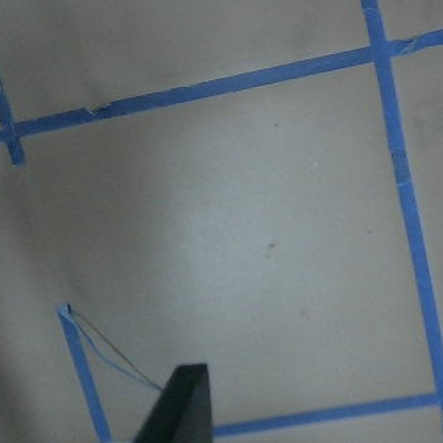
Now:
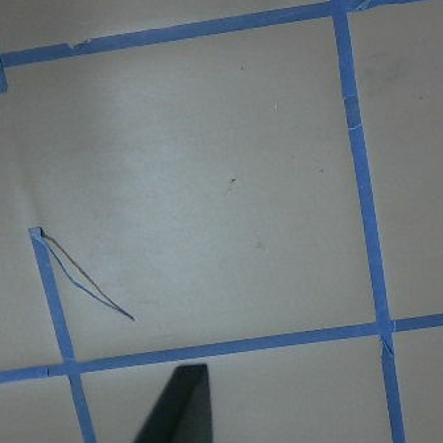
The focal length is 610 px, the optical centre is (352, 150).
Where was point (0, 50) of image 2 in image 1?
[15, 119]
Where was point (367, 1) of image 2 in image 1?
[412, 44]
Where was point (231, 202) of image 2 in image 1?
[271, 269]
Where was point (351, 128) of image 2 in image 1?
[400, 184]
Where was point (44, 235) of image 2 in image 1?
[71, 311]
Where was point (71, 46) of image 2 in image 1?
[90, 111]
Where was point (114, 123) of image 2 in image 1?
[139, 190]
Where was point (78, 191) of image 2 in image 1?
[106, 264]
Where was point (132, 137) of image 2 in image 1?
[160, 205]
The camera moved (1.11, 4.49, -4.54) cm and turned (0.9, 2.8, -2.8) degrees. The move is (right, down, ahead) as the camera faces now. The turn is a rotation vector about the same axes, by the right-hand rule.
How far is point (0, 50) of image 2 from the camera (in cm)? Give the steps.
Same point in image 1: (15, 119)
Lens distortion: small
With the camera's turn undone = (15, 119) rotated by (-0.9, -2.8, 2.8) degrees = (-23, 110)
Shift in y = 110 - 50 = 60 px
Pixels from centre = 110 - 150 = -40 px
Depth = (focal length * move down - pixels from centre * move ahead) / shift = (610 * 4.49 - (-40) * (-4.54)) / 60 = (2738.9 - 181.6) / 60 = 2557.3 / 60 = 42.6 cm
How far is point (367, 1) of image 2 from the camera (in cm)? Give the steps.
Same point in image 1: (412, 44)
Lens distortion: small
With the camera's turn undone = (412, 44) rotated by (-0.9, -2.8, 2.8) degrees = (387, 57)
Shift in y = 57 - 1 = 56 px
Pixels from centre = 57 - 150 = -93 px
Depth = (focal length * move down - pixels from centre * move ahead) / shift = (610 * 4.49 - (-93) * (-4.54)) / 56 = (2738.9 - 422.22) / 56 = 2316.68 / 56 = 41.4 cm
